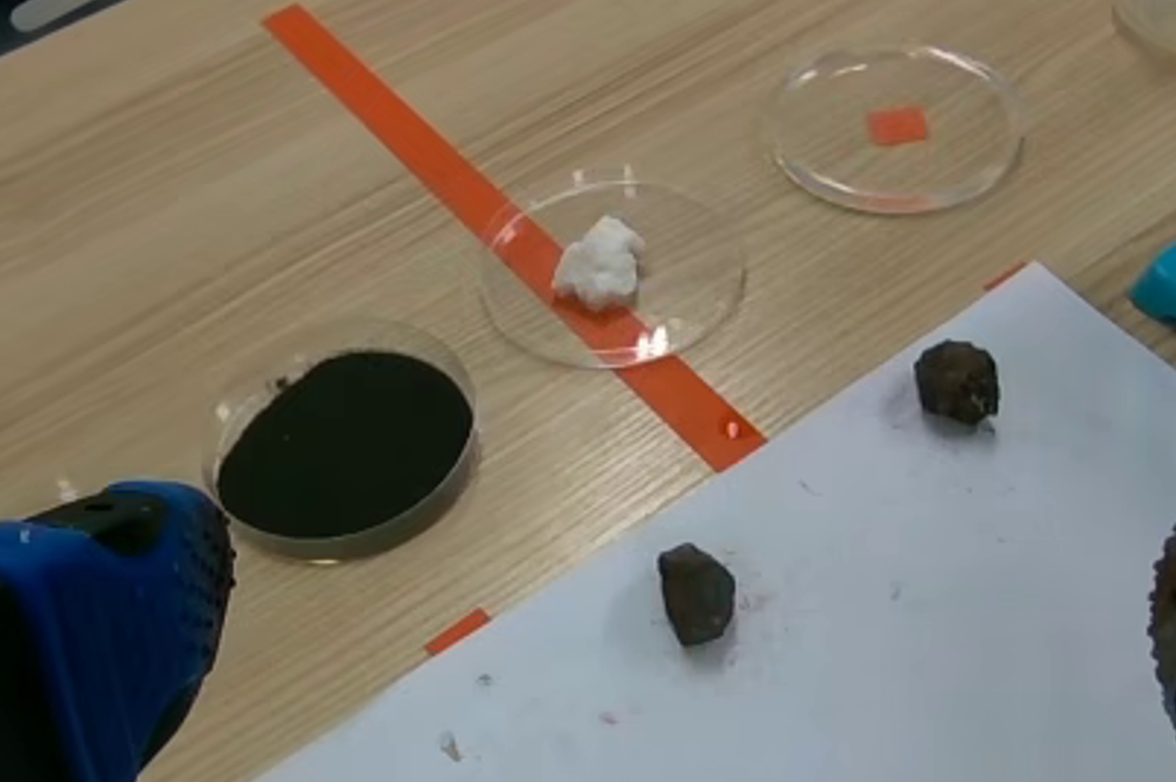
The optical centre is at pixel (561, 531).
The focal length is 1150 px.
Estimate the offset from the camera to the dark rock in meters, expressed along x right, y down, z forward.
(0.036, 0.016, 0.308)

